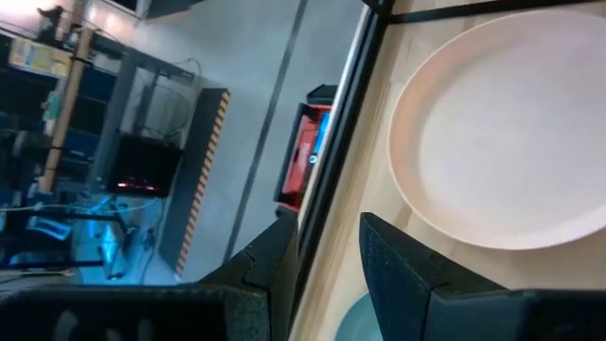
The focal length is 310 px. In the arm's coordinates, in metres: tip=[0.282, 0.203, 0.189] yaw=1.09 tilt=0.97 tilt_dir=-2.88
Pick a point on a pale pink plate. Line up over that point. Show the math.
Pale pink plate: at (501, 123)
Spot straight below the gripper: (484, 249)
Error right in the picture ≈ 0.025 m
Error up in the picture ≈ 0.102 m
Picture right, in the arm's axes = (cos(yaw), sin(yaw)) = (cos(1.09), sin(1.09)) = (0.462, 0.887)
Picture up, in the arm's axes = (-sin(yaw), cos(yaw)) = (-0.887, 0.462)
Move = error right * picture right + error up * picture up = 0.025 * (0.462, 0.887) + 0.102 * (-0.887, 0.462) = (-0.079, 0.069) m
Target = tip + move = (0.282, 0.203) + (-0.079, 0.069) = (0.203, 0.272) m
Distance to move = sqrt((-0.079)^2 + 0.069^2) = 0.105 m
Already lined up (within 0.02 m)? 0.105 >= 0.02, so no
